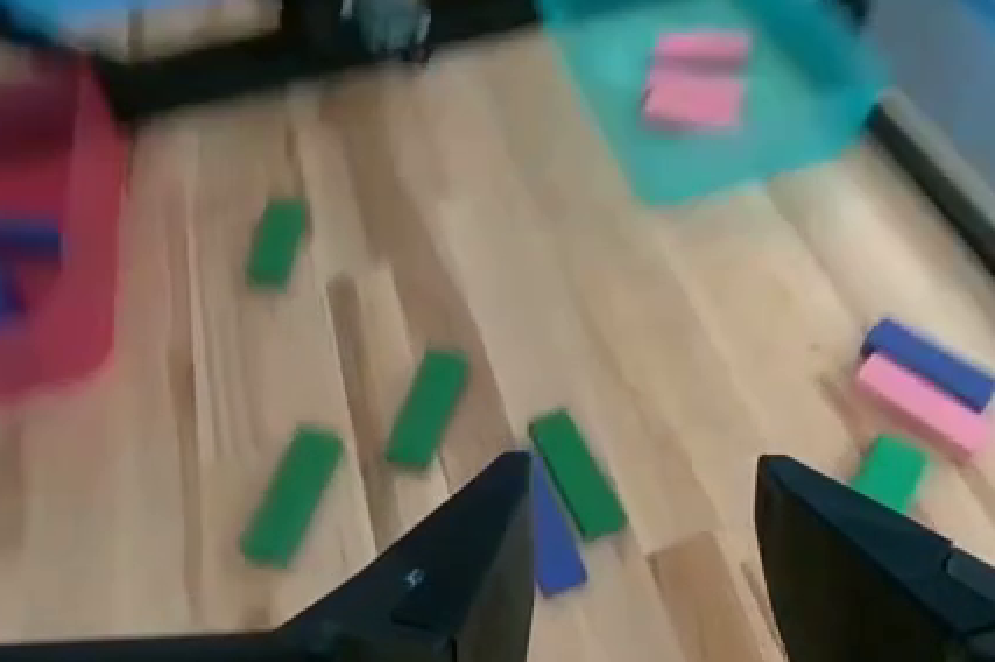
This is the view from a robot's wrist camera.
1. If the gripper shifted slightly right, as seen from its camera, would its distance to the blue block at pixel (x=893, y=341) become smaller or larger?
Smaller.
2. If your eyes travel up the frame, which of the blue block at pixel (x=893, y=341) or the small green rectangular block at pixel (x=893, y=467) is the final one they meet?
The blue block.
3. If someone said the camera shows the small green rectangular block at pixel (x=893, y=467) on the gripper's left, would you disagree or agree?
Disagree.
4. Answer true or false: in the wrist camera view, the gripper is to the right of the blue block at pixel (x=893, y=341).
False.
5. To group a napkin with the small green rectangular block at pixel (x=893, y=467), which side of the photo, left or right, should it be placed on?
Right.
